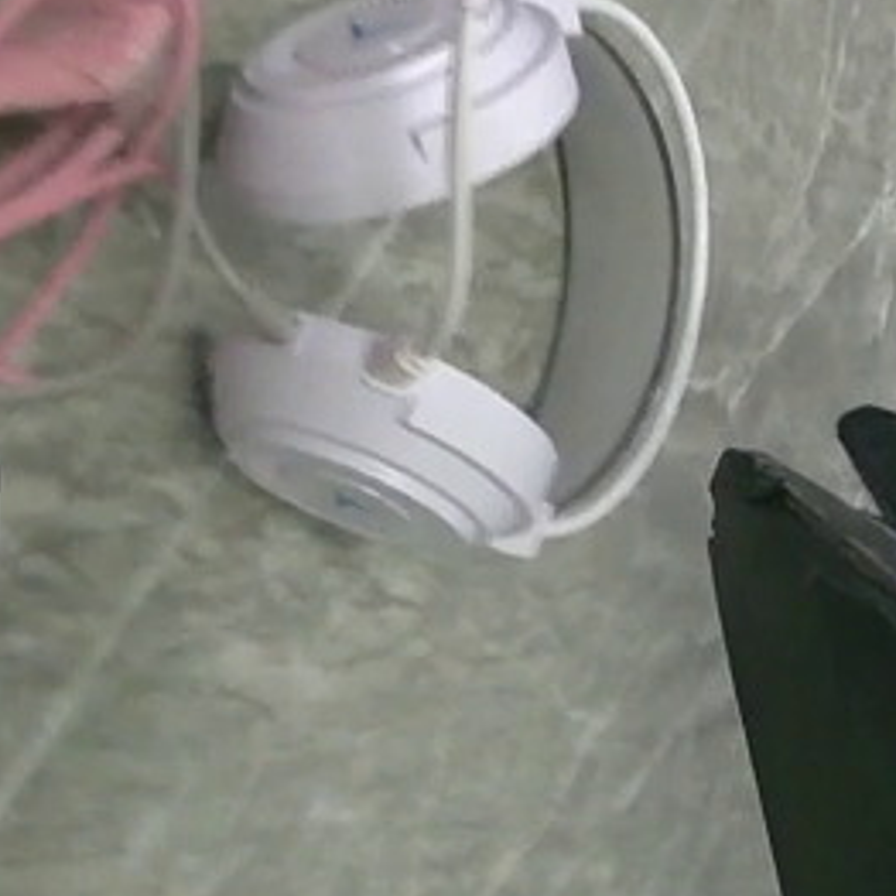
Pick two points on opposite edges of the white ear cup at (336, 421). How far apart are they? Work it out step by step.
True size ≈ 9.8 cm
Edge pixels: (211, 366), (549, 515)
Apparent size = √((549 - 211)² + (515 - 366)²) = 369 px
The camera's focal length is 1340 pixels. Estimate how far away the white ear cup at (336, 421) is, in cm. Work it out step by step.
Depth = focal length × true size / apparent size = 1340 × 9.8 / 369 = 35.6 cm
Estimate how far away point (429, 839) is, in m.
0.48
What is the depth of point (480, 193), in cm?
46.9
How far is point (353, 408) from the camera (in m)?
0.33
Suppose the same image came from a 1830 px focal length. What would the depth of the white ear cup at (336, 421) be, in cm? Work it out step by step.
Depth = focal length × true size / apparent size = 1830 × 9.8 / 369 = 48.6 cm
